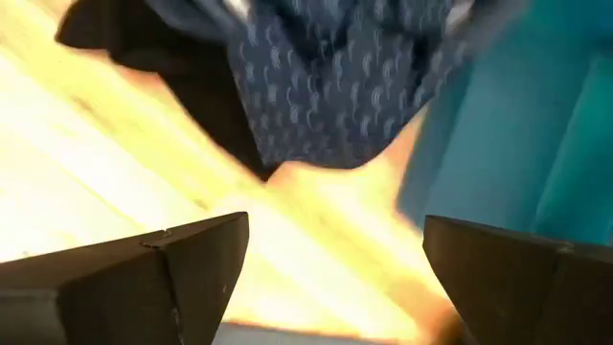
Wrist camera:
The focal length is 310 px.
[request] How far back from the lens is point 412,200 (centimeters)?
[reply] Around 32 cm.
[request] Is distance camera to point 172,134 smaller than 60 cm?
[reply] Yes.
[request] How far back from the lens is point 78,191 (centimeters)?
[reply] Around 27 cm.
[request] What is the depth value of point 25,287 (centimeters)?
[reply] Around 4 cm.
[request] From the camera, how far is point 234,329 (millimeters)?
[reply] Around 299 mm.
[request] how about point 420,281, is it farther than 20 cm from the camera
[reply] Yes.
